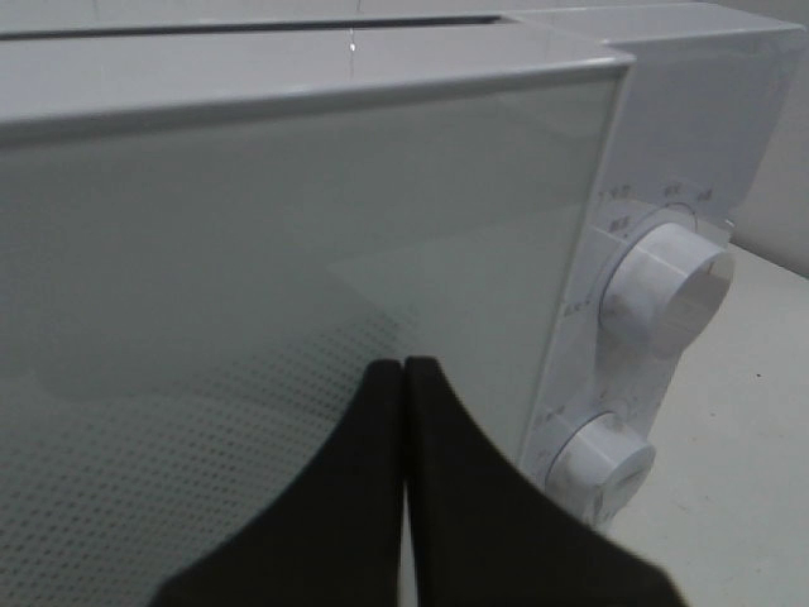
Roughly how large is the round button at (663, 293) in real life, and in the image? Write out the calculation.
True span ≈ 3.0 cm
Opposite edges: (635, 344), (697, 235)
Span in the image = √((697 - 635)² + (344 - 235)²) = 125 px
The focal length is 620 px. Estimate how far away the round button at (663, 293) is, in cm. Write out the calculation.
Distance from the camera = focal length · true span / span in the image = 620 · 3.0 / 125 = 14.9 cm
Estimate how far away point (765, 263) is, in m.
0.512
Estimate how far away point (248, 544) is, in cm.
6.4
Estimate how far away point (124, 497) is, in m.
0.102
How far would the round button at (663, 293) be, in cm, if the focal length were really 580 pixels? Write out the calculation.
Distance from the camera = focal length · true span / span in the image = 580 · 3.0 / 125 = 13.9 cm
